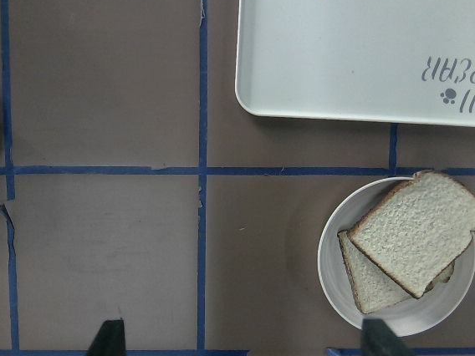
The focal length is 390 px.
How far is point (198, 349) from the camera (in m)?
0.506
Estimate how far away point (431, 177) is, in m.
0.457
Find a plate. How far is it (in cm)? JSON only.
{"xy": [412, 316], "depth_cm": 49.6}
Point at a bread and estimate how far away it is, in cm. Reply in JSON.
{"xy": [412, 235], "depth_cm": 45.9}
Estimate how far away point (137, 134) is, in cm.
48.2
